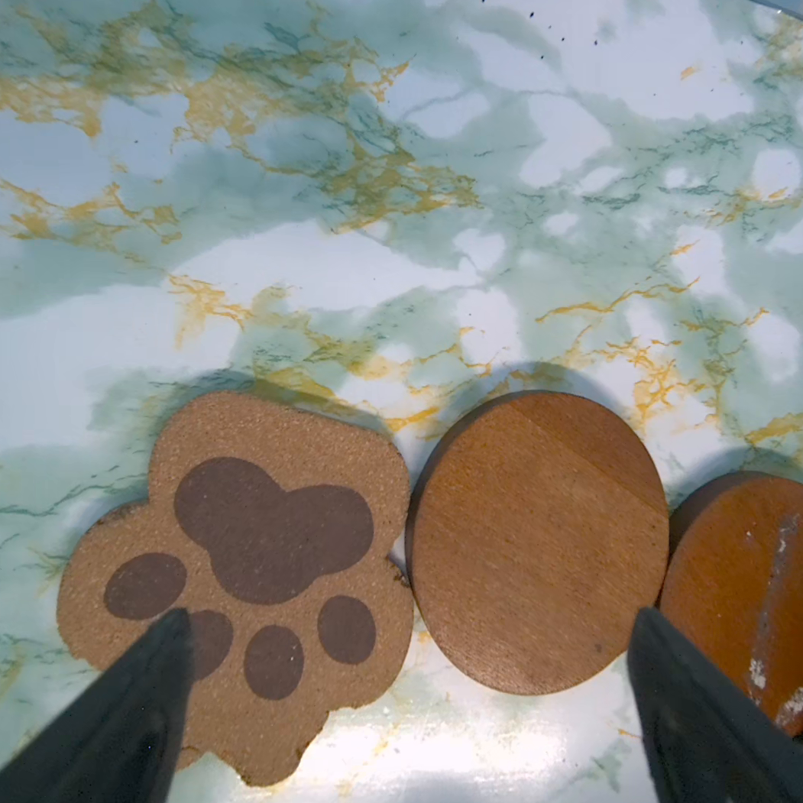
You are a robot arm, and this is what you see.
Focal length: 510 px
TCP to the scuffed brown disc coaster located at 537,535 along tool axis (millimeters) = 84
the scuffed brown disc coaster located at 537,535 lateral offset (millimeters) = right: 52
